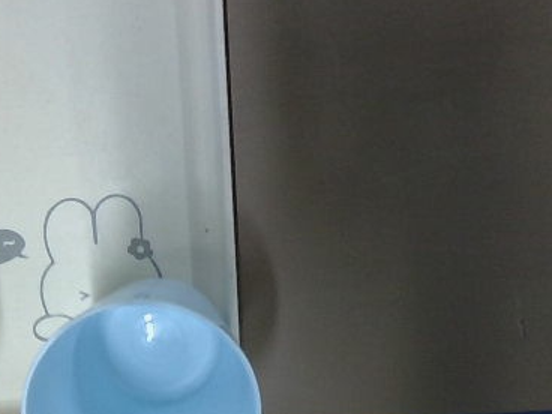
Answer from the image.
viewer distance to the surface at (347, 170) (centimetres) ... 30
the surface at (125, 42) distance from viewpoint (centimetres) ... 28
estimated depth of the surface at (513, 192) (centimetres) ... 31
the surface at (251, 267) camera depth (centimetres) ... 30
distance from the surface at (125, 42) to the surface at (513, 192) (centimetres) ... 17
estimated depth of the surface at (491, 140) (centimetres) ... 30
